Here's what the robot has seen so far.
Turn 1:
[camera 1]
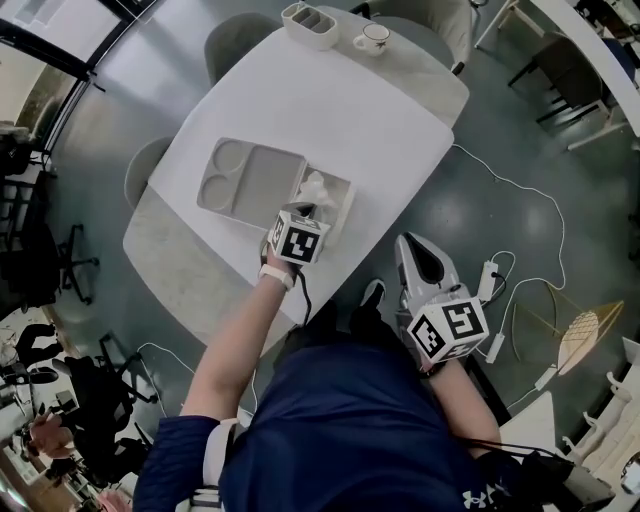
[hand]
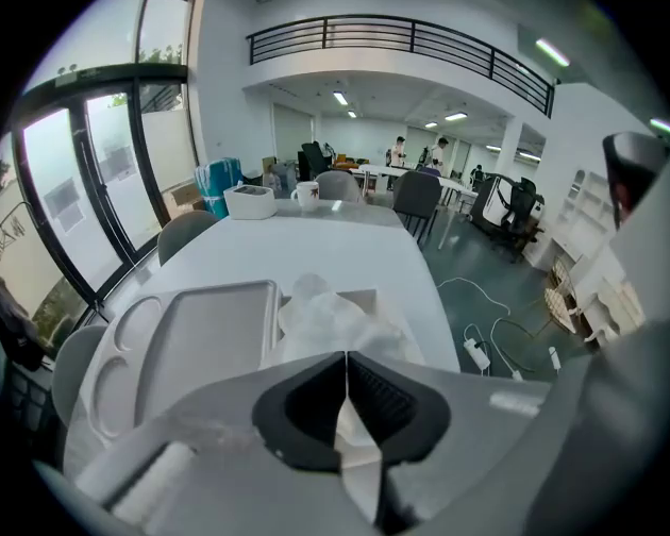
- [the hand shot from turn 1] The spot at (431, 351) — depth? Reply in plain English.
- 186 mm or so.
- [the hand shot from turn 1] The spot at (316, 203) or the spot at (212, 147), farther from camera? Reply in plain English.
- Farther: the spot at (212, 147)
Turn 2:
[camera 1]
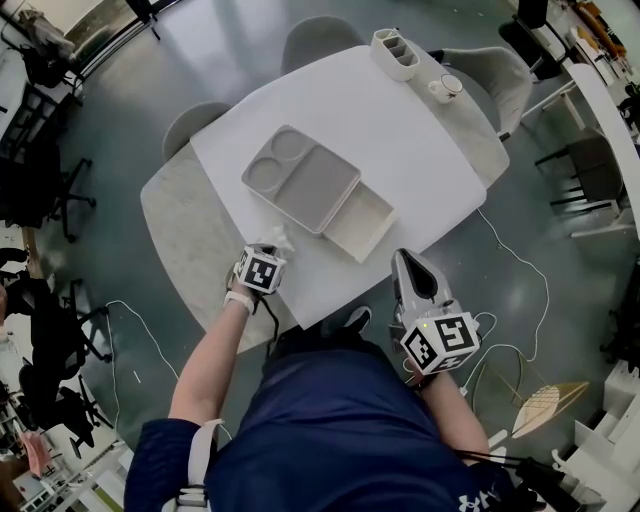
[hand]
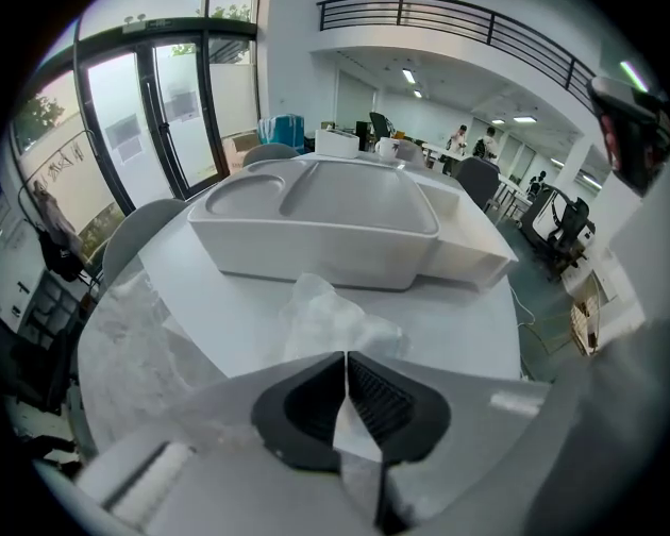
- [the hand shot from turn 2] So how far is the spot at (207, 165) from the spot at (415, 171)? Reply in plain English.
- Best guess: 2909 mm.
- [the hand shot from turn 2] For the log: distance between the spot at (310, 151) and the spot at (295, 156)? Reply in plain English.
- They're about 2516 mm apart.
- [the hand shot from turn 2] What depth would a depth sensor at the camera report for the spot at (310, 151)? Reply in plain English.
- It's about 2578 mm away.
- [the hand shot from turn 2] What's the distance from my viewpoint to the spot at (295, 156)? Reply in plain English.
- Its depth is about 669 mm.
